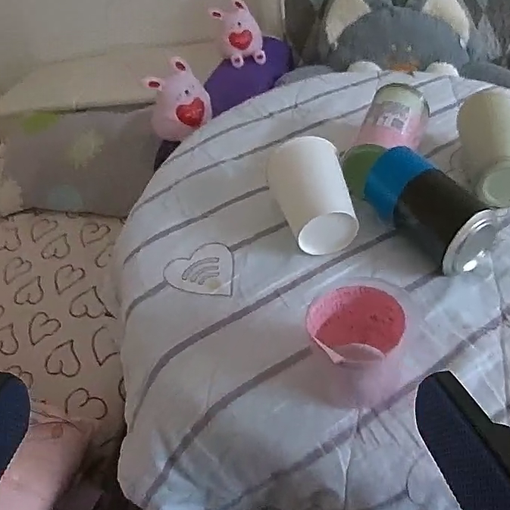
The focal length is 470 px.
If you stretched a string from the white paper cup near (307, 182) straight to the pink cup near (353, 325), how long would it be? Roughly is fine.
14 centimetres
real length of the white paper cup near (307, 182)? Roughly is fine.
10 centimetres
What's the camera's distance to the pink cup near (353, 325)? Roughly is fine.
29 centimetres
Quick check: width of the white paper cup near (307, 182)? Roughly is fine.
6 centimetres
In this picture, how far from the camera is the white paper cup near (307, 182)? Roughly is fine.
38 centimetres
